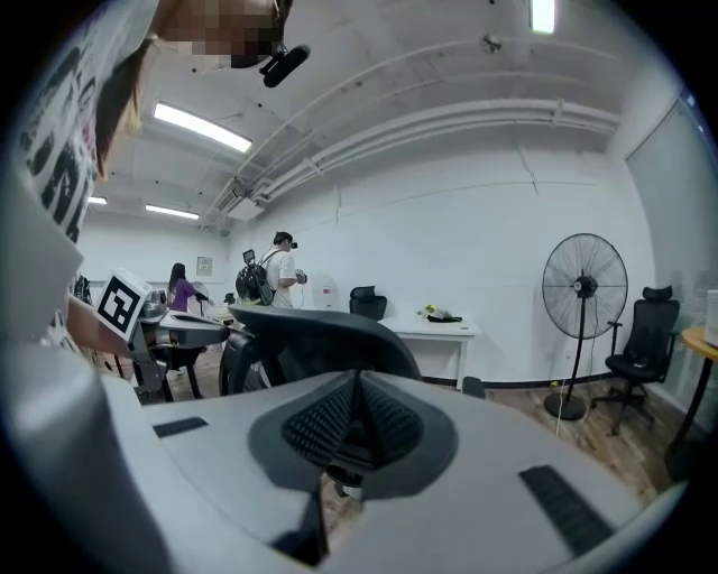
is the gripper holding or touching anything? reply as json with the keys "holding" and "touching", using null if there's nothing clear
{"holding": null, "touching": null}
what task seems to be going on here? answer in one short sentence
it's not clear, but someone seems to be moving a hand-held gripper around near a dark office chair.
Which is nearer in depth, the white desk near <432, 331> or pixel <401, 186>? Answer in JSON.
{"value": "white desk near <432, 331>"}
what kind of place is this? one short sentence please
it's an indoor room like an office or workshop, with white walls and a wood-look floor.
